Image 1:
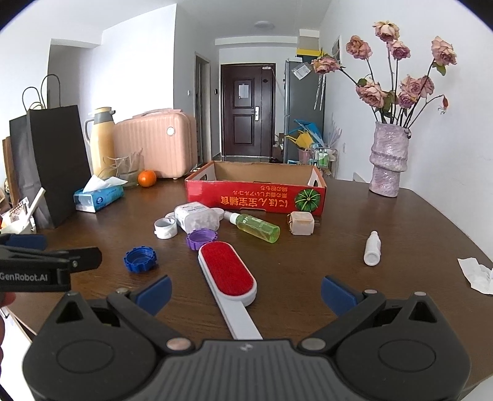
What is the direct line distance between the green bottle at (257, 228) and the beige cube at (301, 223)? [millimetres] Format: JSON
{"estimate_mm": 85}

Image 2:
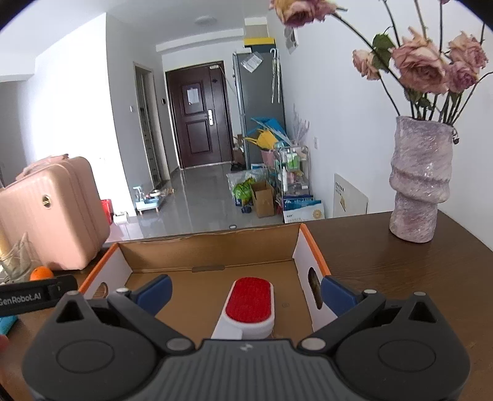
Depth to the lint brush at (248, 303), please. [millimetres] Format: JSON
{"estimate_mm": 238}

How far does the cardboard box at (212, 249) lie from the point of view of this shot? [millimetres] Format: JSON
{"estimate_mm": 374}

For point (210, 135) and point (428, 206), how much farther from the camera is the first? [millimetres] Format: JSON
{"estimate_mm": 4004}

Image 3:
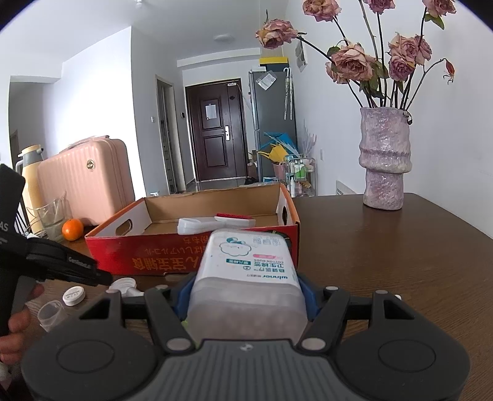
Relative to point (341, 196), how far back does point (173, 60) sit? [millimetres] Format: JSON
{"estimate_mm": 2892}

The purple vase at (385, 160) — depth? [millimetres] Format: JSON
{"estimate_mm": 429}

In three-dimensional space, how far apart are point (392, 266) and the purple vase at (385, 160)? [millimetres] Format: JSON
{"estimate_mm": 270}

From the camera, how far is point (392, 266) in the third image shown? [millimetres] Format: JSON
{"estimate_mm": 278}

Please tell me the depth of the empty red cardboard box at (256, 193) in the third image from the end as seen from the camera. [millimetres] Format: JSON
{"estimate_mm": 515}

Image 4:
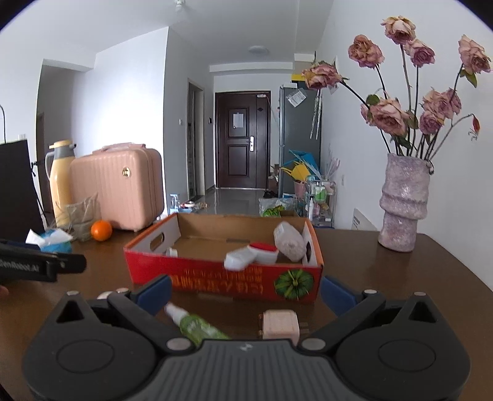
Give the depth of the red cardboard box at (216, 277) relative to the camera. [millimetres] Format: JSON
{"estimate_mm": 342}

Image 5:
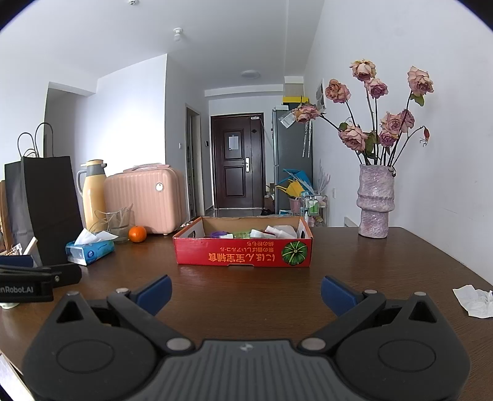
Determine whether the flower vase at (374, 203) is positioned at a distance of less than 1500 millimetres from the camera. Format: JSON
{"estimate": true}

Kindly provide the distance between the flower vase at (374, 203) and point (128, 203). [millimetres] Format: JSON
{"estimate_mm": 850}

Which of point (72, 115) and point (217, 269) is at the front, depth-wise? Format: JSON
{"estimate": "point (217, 269)"}

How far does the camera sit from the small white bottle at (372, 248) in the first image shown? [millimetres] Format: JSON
{"estimate_mm": 348}

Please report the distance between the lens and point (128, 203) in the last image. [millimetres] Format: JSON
{"estimate_mm": 761}

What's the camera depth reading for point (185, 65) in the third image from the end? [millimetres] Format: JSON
{"estimate_mm": 3709}

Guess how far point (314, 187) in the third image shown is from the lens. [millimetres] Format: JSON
{"estimate_mm": 2054}

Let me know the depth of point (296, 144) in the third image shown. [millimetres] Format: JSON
{"estimate_mm": 2861}

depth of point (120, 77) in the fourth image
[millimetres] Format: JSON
{"estimate_mm": 2369}

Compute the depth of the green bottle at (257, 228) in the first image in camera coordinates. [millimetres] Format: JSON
{"estimate_mm": 418}

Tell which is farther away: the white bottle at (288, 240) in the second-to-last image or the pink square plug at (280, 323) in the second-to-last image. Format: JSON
{"estimate": "white bottle"}

